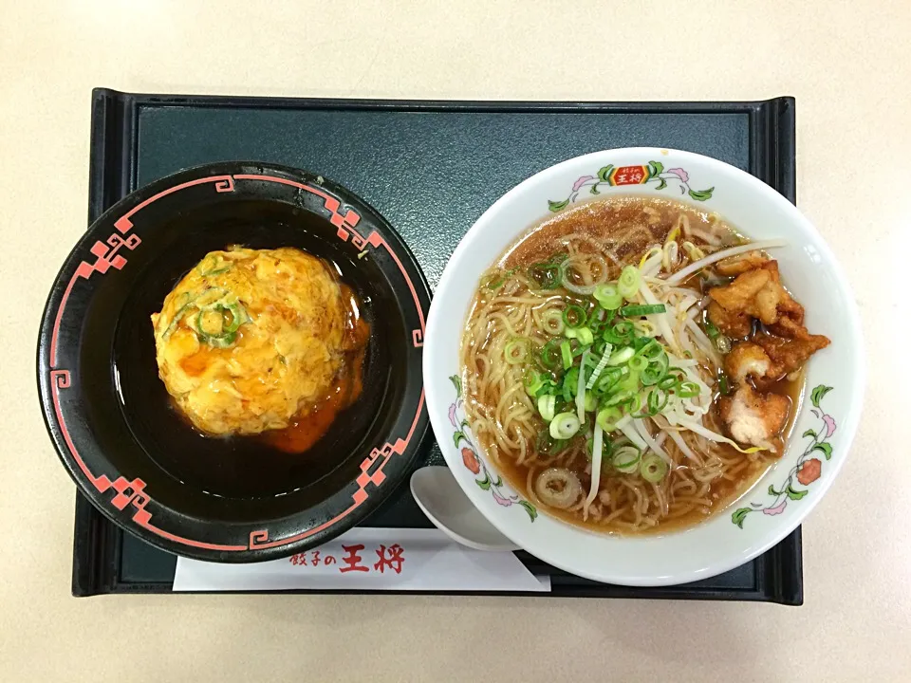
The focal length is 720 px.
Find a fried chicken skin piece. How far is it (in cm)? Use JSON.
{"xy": [760, 301], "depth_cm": 32.0}
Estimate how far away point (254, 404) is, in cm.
33.6
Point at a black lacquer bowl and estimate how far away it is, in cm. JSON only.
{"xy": [138, 404], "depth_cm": 36.5}
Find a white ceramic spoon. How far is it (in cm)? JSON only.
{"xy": [455, 510], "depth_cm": 38.0}
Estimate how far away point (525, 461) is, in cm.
34.3
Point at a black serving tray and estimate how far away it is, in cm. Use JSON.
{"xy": [431, 214], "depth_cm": 40.1}
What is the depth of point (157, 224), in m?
0.347
